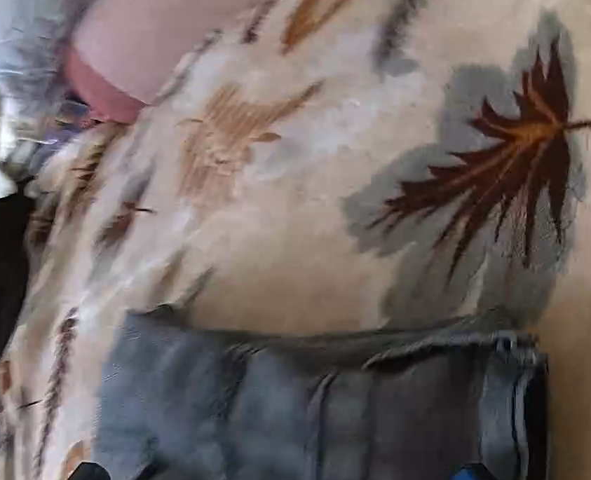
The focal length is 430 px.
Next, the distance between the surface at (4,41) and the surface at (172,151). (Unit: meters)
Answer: 0.414
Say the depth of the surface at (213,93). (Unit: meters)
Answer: 0.404
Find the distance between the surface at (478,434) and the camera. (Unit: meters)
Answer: 0.105
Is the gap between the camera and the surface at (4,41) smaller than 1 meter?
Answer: yep
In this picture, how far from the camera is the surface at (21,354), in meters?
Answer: 0.463
